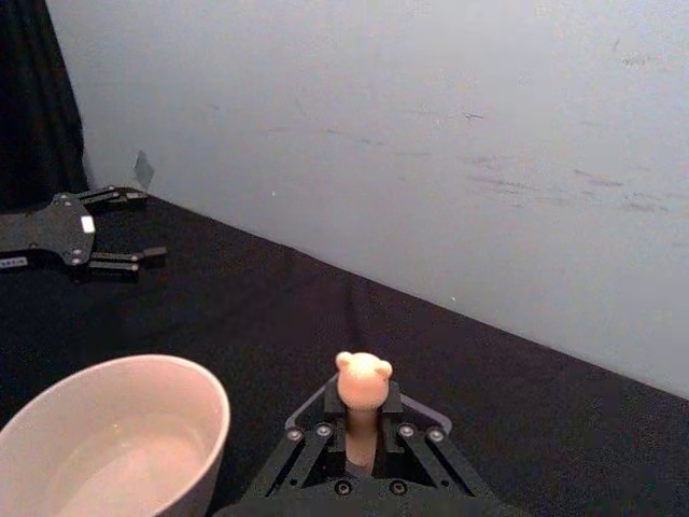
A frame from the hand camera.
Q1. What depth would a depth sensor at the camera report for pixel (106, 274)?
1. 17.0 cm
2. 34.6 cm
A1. 2. 34.6 cm

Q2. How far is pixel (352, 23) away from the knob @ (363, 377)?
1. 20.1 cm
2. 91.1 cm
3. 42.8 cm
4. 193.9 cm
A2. 3. 42.8 cm

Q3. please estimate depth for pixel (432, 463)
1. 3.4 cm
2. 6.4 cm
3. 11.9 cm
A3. 3. 11.9 cm

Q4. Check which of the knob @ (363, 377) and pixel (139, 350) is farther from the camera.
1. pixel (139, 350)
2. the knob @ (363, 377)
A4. 1. pixel (139, 350)

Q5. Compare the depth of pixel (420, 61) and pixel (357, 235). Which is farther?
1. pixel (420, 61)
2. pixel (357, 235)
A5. 2. pixel (357, 235)

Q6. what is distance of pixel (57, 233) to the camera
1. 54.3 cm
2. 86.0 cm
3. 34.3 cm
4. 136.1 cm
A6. 3. 34.3 cm

